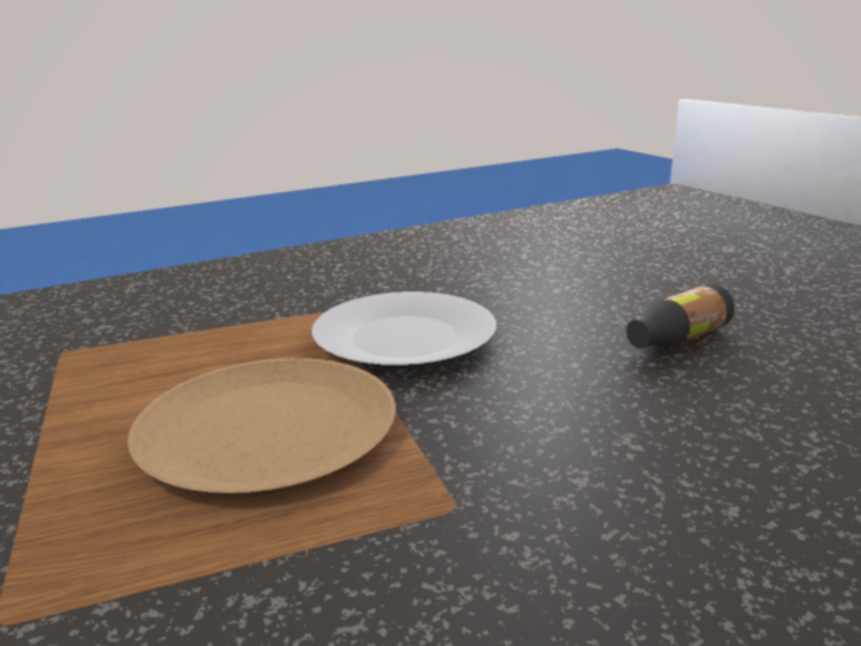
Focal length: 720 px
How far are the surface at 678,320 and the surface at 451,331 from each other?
234 mm
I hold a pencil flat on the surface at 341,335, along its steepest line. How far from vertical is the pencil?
70°
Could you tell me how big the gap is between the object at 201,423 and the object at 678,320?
256 mm
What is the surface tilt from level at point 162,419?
24°
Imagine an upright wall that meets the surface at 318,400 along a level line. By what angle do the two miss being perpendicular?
0°
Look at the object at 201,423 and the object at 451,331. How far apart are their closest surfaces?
8 mm
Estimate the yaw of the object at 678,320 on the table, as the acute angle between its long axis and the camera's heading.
55°
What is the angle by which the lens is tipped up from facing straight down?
67°
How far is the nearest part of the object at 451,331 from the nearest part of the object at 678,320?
132 mm
